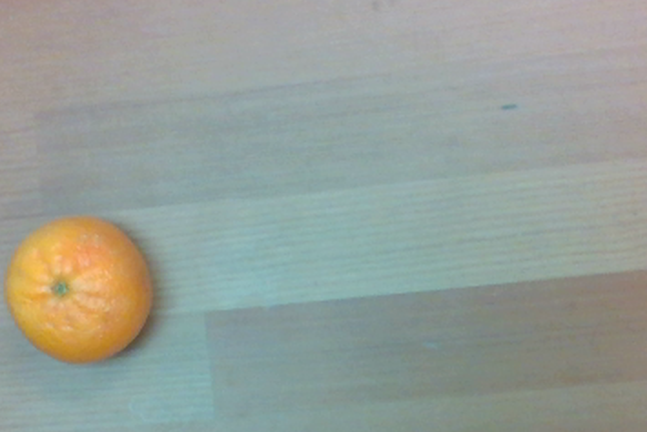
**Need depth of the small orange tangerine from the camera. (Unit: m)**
0.408 metres.

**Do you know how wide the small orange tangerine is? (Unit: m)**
0.055 metres.

